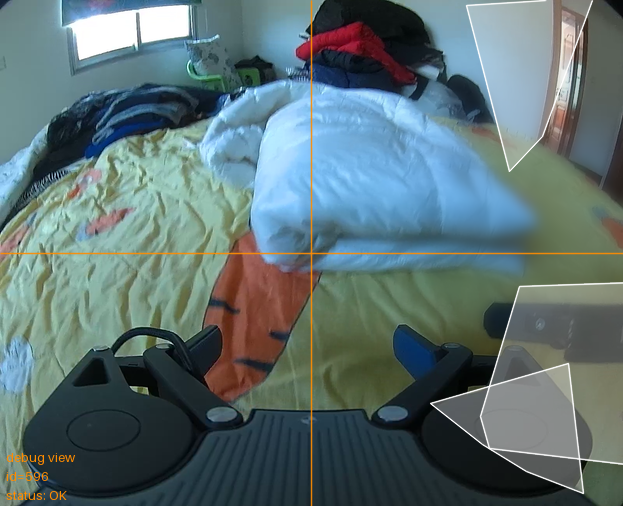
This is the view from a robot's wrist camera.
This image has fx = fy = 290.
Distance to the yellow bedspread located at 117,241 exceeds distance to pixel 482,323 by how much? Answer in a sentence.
The yellow bedspread located at 117,241 sits deeper in the scene than pixel 482,323, by 9.1 cm.
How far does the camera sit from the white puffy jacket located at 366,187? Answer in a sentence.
From the viewpoint of this photo, the white puffy jacket located at 366,187 is 18.4 cm away.
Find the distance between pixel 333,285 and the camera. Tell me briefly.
The camera sees pixel 333,285 at a depth of 23.8 cm.
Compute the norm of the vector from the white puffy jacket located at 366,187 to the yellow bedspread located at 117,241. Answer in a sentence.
The vector from the white puffy jacket located at 366,187 to the yellow bedspread located at 117,241 has a length of 28.5 cm.
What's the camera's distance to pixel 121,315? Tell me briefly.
From the lens, pixel 121,315 is about 21.0 cm away.
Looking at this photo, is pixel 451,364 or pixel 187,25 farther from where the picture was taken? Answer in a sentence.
Between pixel 451,364 and pixel 187,25, the object deeper in the scene is pixel 187,25.
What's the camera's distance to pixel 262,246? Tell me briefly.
Pixel 262,246 is at a depth of 22.2 cm.
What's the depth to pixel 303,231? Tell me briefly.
The z-distance from the camera to pixel 303,231 is 20.2 cm.
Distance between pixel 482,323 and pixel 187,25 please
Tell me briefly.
The distance of pixel 482,323 from pixel 187,25 is about 268.6 cm.
